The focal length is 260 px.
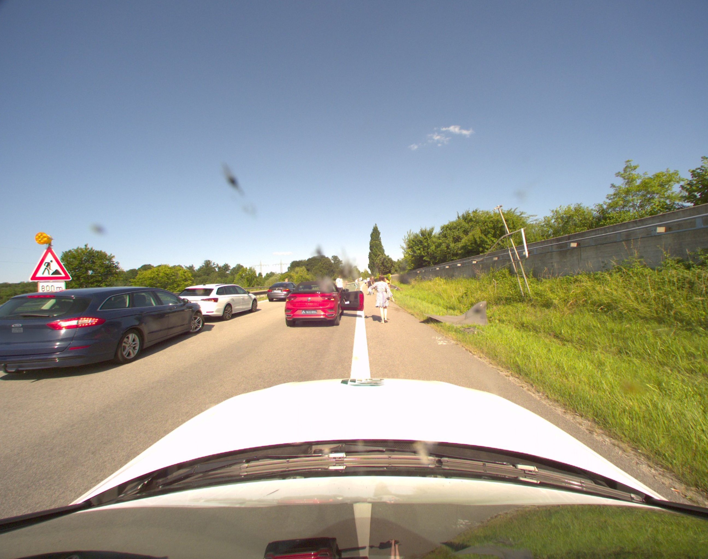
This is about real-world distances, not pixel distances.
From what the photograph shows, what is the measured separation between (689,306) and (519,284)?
5.61m

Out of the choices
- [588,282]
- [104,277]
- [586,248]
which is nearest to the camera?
[588,282]

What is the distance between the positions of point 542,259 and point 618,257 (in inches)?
122

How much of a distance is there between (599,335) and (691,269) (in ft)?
7.57

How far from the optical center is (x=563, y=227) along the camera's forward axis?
1074 cm

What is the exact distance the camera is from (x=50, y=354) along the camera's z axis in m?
4.16

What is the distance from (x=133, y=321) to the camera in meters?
5.23

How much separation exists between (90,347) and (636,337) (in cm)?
982

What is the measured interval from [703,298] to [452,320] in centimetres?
553

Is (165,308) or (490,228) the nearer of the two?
(165,308)

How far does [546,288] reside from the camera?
28.0ft

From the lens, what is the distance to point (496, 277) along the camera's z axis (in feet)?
41.5

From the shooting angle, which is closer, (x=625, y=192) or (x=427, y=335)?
(x=427, y=335)

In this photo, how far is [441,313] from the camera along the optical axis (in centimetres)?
1156

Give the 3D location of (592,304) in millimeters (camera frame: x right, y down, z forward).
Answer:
(6174, 697, 6995)

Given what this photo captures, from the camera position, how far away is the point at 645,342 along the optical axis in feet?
16.2

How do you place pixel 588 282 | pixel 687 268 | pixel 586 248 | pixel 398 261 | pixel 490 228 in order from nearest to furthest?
1. pixel 687 268
2. pixel 588 282
3. pixel 586 248
4. pixel 490 228
5. pixel 398 261

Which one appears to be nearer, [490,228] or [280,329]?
[280,329]

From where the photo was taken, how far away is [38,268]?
7943mm

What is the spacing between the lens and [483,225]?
18.5 metres

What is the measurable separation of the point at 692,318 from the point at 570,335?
1947mm

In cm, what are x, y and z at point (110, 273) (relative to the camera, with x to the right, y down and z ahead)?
(-3061, -55, 3267)

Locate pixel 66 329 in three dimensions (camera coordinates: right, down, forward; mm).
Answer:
(-4720, 827, 4270)
